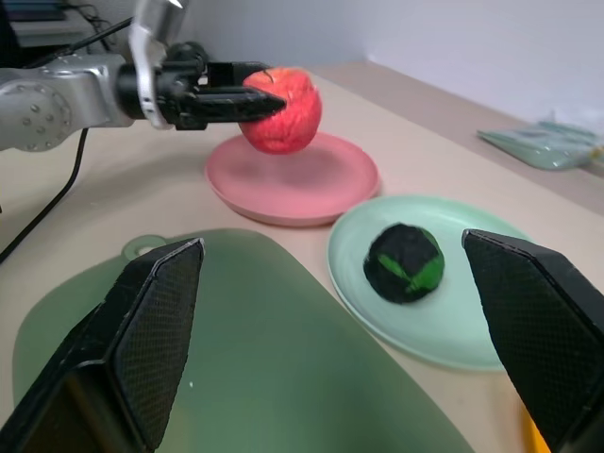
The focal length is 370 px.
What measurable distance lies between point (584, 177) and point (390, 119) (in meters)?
0.280

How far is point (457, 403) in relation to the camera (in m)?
0.233

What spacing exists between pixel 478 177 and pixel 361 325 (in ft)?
0.980

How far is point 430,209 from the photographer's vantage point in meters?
0.379

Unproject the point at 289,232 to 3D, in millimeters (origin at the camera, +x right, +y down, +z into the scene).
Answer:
(-7, 7, 355)

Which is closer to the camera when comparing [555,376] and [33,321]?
[555,376]

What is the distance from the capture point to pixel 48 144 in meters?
0.300

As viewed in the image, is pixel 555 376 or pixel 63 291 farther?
pixel 63 291

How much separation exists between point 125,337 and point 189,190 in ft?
1.180

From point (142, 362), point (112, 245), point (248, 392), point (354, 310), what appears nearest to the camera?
point (142, 362)

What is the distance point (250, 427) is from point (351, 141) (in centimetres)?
41.0

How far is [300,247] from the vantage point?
34.0 centimetres

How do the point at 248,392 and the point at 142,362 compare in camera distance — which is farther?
the point at 248,392

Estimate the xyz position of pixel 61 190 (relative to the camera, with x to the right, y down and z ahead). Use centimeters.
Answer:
(-24.7, -3.7, 38.8)

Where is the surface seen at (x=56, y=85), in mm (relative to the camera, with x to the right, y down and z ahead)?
(-187, -109, 286)

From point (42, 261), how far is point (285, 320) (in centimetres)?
21.1

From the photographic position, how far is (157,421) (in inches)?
2.71

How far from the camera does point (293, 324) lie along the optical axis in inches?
10.63

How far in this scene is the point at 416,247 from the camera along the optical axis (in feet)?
0.894

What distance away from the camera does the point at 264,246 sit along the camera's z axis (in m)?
0.334

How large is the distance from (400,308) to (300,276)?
0.082 metres

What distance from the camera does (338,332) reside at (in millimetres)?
266

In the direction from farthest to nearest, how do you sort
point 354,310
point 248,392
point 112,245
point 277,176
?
point 277,176
point 112,245
point 354,310
point 248,392
